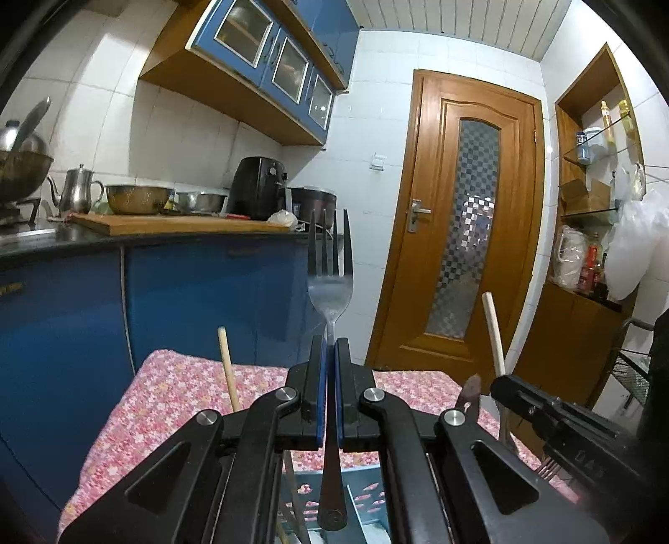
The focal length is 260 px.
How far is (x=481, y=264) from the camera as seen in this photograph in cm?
128.1

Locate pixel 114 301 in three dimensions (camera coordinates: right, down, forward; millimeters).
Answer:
(-388, 39, 333)

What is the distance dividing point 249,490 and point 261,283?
80.1cm

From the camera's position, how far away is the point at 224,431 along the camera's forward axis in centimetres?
6.6

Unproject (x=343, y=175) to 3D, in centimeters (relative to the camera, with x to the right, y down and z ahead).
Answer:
(6.0, -62.2, 145.7)

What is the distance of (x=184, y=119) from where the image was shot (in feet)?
2.584

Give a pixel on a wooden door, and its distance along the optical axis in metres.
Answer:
(464,226), 1.277 metres

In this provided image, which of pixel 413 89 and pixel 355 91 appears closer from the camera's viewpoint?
pixel 413 89

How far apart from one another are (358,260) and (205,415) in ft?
4.799

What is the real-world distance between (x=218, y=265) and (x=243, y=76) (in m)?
0.691

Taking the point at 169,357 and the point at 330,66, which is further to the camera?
the point at 330,66

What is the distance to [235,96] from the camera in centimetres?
79.3

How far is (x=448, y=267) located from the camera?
52.75 inches

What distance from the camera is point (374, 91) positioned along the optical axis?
129.9 cm

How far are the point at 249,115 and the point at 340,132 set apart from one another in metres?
0.616

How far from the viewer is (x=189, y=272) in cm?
50.6

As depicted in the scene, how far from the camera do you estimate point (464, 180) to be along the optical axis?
1230 mm

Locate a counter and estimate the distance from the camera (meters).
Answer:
(209,238), 0.543 meters

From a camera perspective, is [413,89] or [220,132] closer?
[220,132]

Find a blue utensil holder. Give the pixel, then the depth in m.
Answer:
(364, 490), 0.146 m

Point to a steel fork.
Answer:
(330,268)
